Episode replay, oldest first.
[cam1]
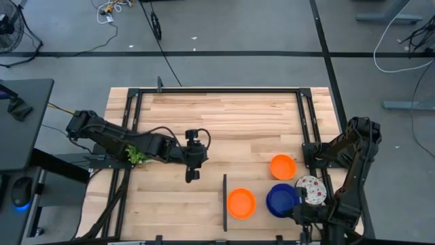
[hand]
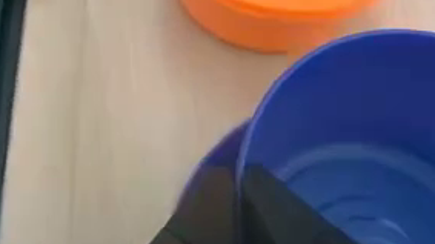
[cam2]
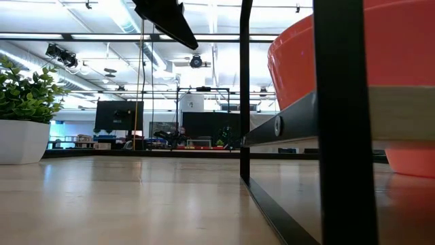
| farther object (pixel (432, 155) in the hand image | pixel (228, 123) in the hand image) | Pixel (228, 123) in the hand image |
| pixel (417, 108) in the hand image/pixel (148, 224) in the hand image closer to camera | Pixel (417, 108) in the hand image |
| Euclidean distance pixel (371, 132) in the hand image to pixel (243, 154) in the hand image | 6.8 centimeters |
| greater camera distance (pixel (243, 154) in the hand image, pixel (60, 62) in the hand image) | Pixel (60, 62) in the hand image |
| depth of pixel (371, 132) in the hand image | 15.9 centimeters |
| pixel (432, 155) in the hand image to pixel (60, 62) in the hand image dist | 21.2 centimeters |
